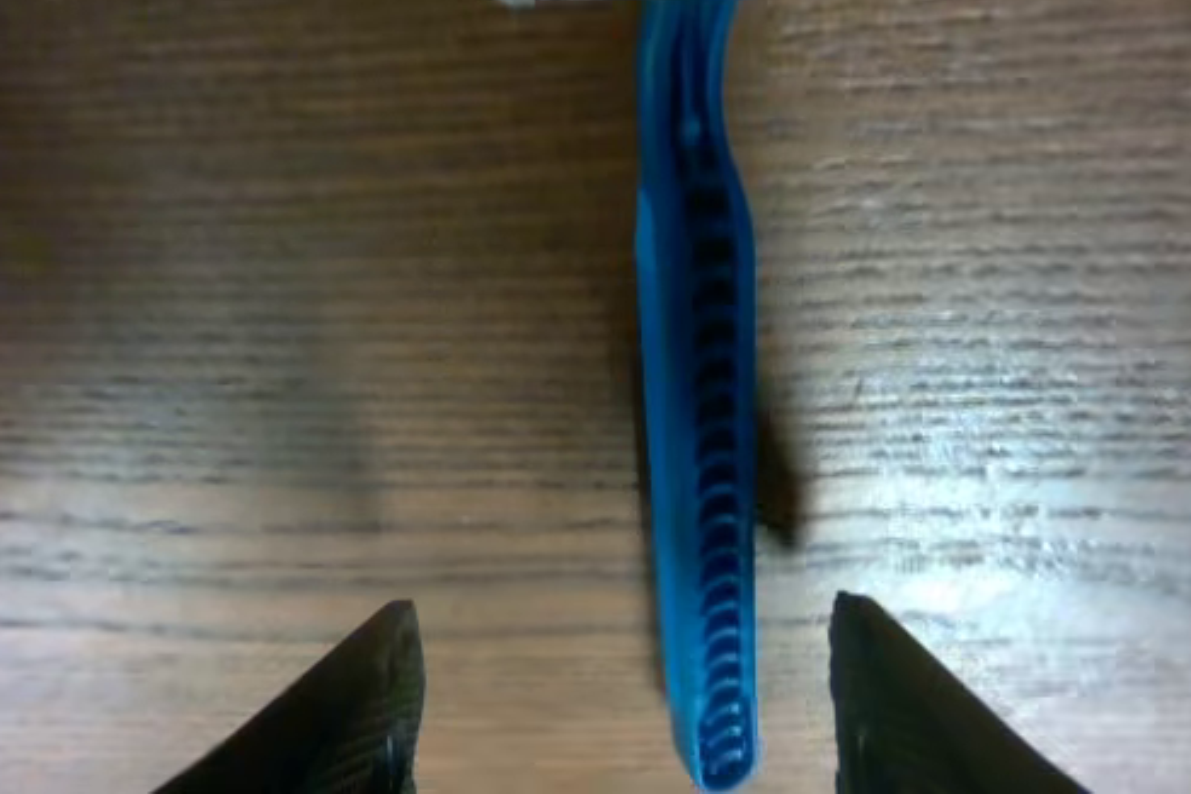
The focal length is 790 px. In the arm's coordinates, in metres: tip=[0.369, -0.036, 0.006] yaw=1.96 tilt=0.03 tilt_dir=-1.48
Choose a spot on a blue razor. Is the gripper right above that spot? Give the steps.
Blue razor: pixel (700, 407)
Spot straight below the gripper: (607, 561)
Error right in the image ≈ 0.011 m
Error up in the image ≈ 0.027 m
Image right, in the arm's axes = (cos(yaw), sin(yaw)) = (cos(1.96), sin(1.96)) = (-0.379, 0.925)
Image up, in the arm's axes = (-sin(yaw), cos(yaw)) = (-0.925, -0.379)
Move = error right × image right + error up × image up = 0.011 × (-0.379, 0.925) + 0.027 × (-0.925, -0.379) = (-0.029, 0.000) m
Target = tip + move = (0.369, -0.036) + (-0.029, 0.000) = (0.340, -0.036) m
Length of the move = √((-0.029)² + 0.000²) = 0.029 m
Lined up (within 0.02 m)? 0.029 ≥ 0.02, so no
